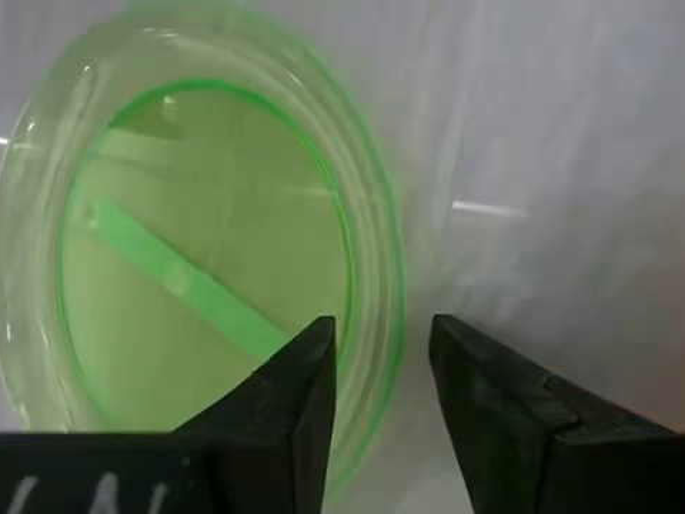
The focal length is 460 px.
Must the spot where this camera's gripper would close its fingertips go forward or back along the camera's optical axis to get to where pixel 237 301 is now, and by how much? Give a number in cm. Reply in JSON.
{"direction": "forward", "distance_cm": 2.9}

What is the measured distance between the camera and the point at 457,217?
0.369 ft

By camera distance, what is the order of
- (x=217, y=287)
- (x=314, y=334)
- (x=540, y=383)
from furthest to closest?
(x=217, y=287), (x=314, y=334), (x=540, y=383)

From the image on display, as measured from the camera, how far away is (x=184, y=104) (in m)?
0.146

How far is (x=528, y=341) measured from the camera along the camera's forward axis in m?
0.106

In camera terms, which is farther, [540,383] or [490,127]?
[490,127]

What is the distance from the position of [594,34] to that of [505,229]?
46mm

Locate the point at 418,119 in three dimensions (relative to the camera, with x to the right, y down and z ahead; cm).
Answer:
(1.9, -3.4, 11.6)

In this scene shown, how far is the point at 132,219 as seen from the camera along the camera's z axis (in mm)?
157

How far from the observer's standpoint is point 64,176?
169mm

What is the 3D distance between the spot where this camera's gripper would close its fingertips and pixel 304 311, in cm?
2.9

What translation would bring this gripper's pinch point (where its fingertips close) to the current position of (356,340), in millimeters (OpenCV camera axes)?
(-6, 2, 14)

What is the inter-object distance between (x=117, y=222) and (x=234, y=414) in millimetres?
122

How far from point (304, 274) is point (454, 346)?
54mm

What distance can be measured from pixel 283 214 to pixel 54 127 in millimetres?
102

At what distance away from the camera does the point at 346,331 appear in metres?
0.124

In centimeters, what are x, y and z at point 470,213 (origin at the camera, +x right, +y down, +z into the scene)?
(3.1, -1.0, 11.1)

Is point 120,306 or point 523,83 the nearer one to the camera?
point 523,83

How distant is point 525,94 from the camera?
0.349 ft

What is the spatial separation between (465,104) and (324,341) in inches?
2.62

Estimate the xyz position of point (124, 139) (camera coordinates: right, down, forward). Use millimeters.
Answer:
(-74, -40, 158)

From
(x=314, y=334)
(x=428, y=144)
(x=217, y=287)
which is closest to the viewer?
(x=314, y=334)

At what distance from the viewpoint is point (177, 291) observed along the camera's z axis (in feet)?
0.488

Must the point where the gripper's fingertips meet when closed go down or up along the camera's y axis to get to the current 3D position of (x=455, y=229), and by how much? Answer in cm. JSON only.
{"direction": "up", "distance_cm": 2.7}

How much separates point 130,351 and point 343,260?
8.7 cm

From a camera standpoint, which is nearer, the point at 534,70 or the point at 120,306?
the point at 534,70

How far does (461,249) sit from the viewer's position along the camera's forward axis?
11.2cm
